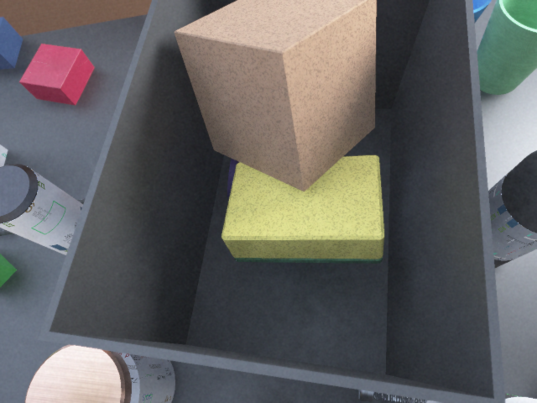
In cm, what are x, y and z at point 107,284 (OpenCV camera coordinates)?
(-9.3, 4.8, 22.1)

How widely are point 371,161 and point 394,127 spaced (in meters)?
0.171

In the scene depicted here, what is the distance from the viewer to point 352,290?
14.96 inches

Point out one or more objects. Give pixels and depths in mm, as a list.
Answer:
- can [37, 208]: 312 mm
- block [57, 74]: 480 mm

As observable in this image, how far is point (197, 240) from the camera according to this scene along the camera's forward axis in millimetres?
381

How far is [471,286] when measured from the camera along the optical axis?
180 mm

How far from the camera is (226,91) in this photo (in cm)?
25.2

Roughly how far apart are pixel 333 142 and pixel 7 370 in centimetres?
39.3

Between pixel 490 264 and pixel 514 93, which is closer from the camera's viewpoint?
pixel 490 264

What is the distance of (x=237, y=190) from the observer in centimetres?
28.3

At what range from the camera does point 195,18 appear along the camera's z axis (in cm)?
32.0

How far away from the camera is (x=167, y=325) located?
321mm

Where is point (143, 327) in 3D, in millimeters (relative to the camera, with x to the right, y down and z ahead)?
(-90, 91, 275)

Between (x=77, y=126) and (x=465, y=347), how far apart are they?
48.9 cm

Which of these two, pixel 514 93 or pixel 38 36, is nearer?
pixel 514 93

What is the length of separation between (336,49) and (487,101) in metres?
0.315

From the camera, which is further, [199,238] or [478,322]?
[199,238]

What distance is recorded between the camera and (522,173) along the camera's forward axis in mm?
265
